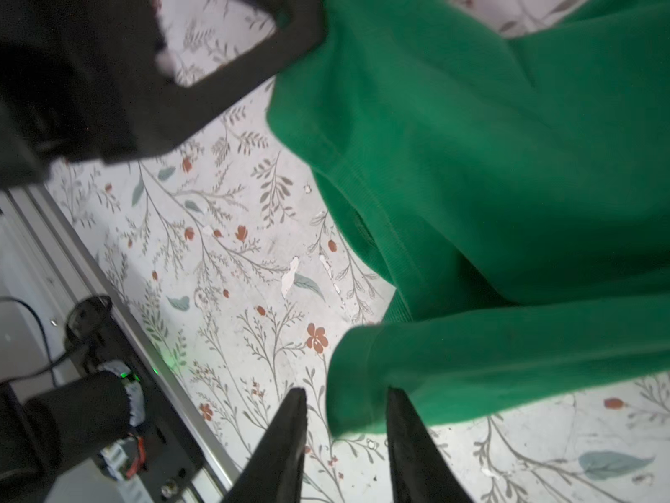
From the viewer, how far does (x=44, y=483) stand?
195 mm

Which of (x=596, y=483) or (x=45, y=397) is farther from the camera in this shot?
(x=45, y=397)

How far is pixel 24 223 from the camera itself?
0.36m

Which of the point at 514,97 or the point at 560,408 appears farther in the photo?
the point at 560,408

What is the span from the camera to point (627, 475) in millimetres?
139

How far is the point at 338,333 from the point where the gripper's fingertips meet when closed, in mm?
105

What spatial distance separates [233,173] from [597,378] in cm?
26.3

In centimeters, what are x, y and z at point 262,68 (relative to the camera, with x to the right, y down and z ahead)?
(-2.5, -5.8, 9.6)

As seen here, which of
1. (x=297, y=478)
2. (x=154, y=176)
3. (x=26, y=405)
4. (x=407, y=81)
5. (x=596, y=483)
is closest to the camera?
(x=297, y=478)

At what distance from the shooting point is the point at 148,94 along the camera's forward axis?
0.245 feet

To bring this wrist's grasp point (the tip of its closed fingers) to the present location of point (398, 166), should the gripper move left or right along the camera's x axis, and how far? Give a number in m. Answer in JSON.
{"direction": "right", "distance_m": 0.027}

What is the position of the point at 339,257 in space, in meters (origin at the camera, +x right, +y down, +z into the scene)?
(0.004, 0.004, 0.198)

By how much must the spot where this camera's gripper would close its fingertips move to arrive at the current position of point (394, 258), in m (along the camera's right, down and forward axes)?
(0.029, -0.045, 0.055)

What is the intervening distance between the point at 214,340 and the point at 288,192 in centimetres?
13.6

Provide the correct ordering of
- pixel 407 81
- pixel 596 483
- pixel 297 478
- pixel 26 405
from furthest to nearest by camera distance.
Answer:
pixel 26 405
pixel 596 483
pixel 407 81
pixel 297 478

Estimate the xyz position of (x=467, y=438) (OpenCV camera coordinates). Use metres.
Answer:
(0.081, 0.106, 0.169)

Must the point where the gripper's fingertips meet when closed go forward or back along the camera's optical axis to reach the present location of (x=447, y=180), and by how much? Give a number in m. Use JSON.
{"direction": "forward", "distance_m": 0.034}

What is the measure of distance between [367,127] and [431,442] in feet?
0.37

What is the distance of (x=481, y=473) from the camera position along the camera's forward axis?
167 millimetres

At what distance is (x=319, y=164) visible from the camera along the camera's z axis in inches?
5.02

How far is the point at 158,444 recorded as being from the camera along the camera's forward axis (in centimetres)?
26.3

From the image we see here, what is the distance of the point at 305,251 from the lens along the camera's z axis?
0.682 feet

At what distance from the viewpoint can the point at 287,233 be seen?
214 mm

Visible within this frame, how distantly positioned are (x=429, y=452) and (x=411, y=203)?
0.10m

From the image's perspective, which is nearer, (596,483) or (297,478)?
(297,478)

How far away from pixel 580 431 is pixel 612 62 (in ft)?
0.56

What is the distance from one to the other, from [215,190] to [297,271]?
0.10 metres
